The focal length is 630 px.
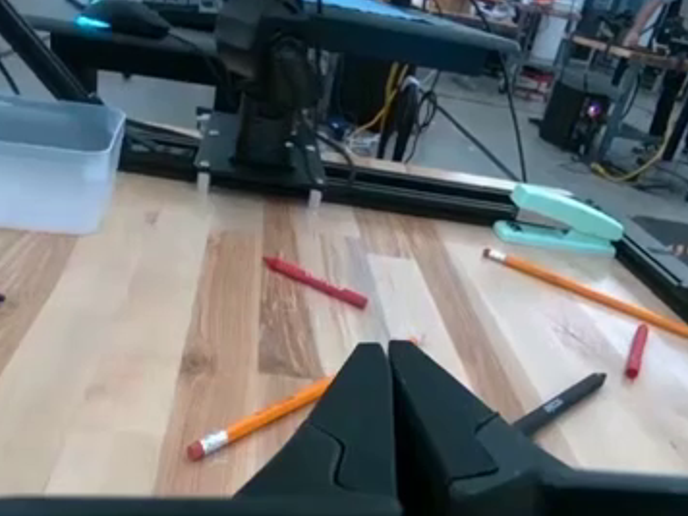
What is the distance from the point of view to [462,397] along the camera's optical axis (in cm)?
8.1

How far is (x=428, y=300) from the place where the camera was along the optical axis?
1.577 feet

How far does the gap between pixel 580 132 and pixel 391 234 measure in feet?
13.783

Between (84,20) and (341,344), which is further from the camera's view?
(84,20)

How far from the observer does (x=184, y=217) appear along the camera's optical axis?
1.721ft

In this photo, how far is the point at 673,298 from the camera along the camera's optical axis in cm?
55.7

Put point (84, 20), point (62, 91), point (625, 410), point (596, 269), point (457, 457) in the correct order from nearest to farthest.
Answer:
point (457, 457), point (625, 410), point (62, 91), point (596, 269), point (84, 20)

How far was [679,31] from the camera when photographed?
3730mm

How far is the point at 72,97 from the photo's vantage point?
1.812 ft

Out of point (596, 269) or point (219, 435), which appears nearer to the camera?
point (219, 435)

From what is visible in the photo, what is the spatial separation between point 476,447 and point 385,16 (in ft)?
3.234

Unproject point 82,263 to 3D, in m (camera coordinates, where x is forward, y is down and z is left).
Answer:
(0.421, 0.004, 0.181)

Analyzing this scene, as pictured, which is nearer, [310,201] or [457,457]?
[457,457]

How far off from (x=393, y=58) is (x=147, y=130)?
46.6cm

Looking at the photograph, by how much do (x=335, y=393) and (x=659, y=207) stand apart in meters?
4.364

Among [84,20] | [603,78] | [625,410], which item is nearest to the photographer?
[625,410]

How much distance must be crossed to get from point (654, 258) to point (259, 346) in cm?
42.0

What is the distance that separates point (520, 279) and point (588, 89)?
4135 mm

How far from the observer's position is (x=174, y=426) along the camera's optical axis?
0.994ft

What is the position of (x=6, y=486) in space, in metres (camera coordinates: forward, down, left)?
(0.251, 0.095, 0.141)

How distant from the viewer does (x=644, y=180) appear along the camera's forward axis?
434.6 cm

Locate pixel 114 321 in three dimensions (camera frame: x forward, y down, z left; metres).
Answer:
(0.370, 0.039, 0.139)

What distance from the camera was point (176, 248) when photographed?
0.472 meters
